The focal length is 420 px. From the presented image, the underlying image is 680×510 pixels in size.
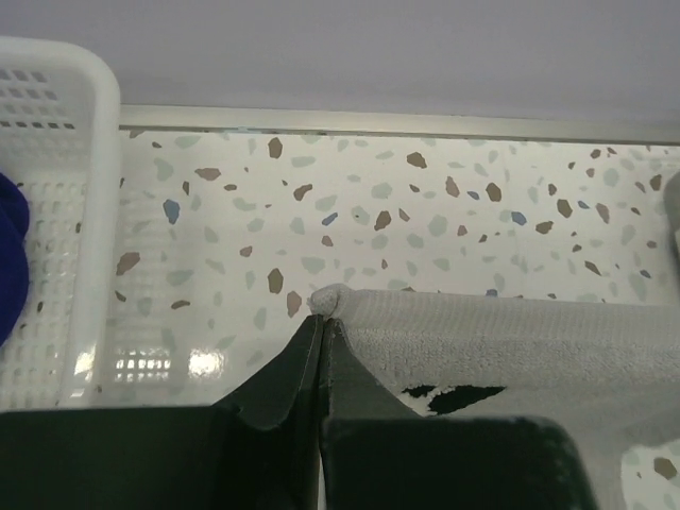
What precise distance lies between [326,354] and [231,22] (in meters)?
0.28

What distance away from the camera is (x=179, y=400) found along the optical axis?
303 millimetres

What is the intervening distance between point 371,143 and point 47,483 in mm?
372

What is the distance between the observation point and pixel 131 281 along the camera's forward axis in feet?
1.05

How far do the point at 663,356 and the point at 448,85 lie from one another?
28.2 cm

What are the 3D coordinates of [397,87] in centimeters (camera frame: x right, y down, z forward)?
(4.6, -15.4, 37.2)

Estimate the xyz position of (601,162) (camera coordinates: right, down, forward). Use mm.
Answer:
(254, -96, 409)

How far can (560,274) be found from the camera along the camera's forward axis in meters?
0.37

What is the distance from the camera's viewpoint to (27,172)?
0.32 m

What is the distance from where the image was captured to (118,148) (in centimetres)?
24.1

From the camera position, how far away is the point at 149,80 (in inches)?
13.59

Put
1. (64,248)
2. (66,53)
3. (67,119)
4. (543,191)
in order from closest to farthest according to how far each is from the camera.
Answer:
(66,53) → (67,119) → (64,248) → (543,191)

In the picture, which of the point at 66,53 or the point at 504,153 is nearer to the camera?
the point at 66,53

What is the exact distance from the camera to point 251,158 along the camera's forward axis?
35.9cm

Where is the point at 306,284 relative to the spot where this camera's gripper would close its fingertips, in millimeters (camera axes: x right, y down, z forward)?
(-25, -3, 189)

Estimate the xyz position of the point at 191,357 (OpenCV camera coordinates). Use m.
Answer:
(-0.117, 0.075, 0.312)

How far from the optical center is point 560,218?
15.19 inches

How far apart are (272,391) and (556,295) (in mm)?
347

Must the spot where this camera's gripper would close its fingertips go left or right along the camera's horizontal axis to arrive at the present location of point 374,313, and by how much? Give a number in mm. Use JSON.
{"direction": "right", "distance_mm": 19}

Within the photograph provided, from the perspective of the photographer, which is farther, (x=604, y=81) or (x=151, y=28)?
(x=604, y=81)

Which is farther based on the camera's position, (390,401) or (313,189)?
(313,189)

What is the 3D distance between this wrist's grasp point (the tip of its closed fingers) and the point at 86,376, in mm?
137

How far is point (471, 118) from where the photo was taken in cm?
40.1

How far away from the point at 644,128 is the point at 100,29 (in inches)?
20.01

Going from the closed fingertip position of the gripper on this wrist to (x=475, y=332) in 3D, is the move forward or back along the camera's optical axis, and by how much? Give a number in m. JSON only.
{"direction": "forward", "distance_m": 0.029}

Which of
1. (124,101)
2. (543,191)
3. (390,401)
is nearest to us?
(390,401)
